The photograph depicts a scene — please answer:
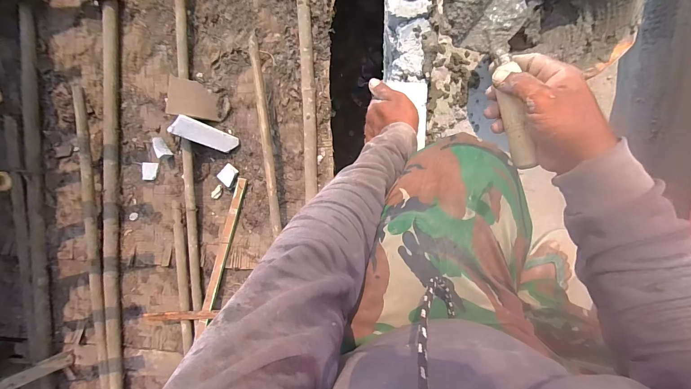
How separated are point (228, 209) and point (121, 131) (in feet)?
1.908

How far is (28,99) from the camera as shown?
1.420 meters

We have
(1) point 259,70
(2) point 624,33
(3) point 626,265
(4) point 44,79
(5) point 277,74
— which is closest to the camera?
(3) point 626,265

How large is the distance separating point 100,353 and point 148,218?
0.671 meters

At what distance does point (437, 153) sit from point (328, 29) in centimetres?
104.6

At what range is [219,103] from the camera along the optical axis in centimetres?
131.3

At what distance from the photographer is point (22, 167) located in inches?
54.18

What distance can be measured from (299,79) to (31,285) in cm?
152.3

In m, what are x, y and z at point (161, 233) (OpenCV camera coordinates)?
(-0.825, 0.175, 1.386)

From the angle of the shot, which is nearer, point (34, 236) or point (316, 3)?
point (316, 3)

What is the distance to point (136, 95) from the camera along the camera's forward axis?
53.38 inches

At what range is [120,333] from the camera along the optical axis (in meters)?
1.411

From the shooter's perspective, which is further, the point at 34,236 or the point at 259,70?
the point at 34,236

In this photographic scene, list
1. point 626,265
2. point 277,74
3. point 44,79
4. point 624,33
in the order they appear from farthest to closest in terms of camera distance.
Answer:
1. point 44,79
2. point 277,74
3. point 624,33
4. point 626,265

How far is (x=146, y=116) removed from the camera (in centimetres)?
136.4

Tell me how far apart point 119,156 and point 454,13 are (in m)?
1.490

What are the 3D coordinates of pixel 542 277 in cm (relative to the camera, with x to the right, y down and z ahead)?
(44.0, 18.5, 68.6)

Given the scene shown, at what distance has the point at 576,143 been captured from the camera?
0.293 meters

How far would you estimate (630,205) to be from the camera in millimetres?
286

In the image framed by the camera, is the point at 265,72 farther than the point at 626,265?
Yes

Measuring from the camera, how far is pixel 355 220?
0.357 meters

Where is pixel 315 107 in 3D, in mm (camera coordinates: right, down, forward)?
(-119, -347, 1229)

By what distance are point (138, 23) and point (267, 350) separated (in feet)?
5.419
